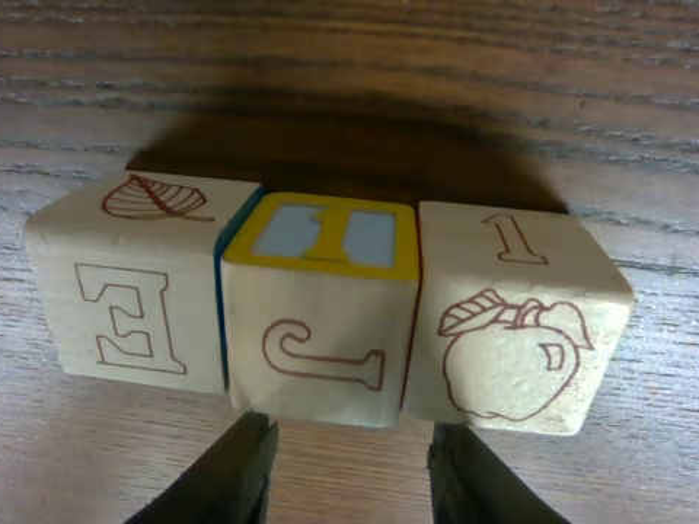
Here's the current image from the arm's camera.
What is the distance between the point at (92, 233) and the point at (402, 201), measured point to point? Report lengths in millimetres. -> 56 mm
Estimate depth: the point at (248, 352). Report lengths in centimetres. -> 7.6 cm
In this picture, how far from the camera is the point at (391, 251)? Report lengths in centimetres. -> 7.5 cm
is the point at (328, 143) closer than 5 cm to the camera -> no
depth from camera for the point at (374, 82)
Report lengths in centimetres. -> 8.6 cm
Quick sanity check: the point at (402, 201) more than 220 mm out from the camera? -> no
